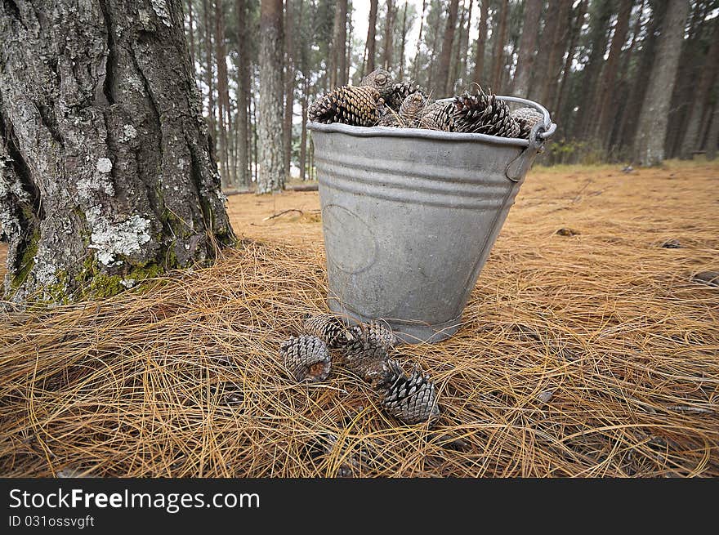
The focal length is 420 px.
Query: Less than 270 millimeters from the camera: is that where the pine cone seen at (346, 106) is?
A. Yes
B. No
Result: B. No
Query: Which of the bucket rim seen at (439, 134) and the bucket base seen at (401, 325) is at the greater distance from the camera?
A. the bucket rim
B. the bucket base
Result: B. the bucket base
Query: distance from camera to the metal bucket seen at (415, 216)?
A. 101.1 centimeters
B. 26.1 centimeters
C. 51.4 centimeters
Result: C. 51.4 centimeters
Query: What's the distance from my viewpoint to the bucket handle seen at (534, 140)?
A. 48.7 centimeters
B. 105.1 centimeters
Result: A. 48.7 centimeters
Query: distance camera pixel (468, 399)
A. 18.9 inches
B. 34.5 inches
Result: A. 18.9 inches
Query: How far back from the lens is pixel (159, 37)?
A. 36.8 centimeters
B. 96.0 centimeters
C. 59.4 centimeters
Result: C. 59.4 centimeters
